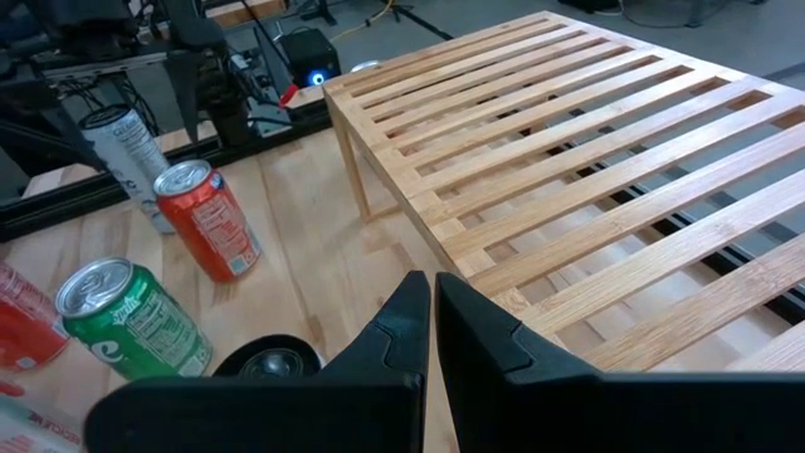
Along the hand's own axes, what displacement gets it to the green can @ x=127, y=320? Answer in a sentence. Getting the fingertips onto the green can @ x=127, y=320 requires moving 0.206m to the left, 0.111m down and 0.150m forward.
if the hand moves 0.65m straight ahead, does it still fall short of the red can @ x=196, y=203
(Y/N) N
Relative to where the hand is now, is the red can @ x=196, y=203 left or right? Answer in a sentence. Compared with the jaws, the red can @ x=196, y=203 is off to the left.
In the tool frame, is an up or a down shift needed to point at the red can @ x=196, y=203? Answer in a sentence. In the gripper frame, the vertical direction toward the red can @ x=196, y=203 is down.
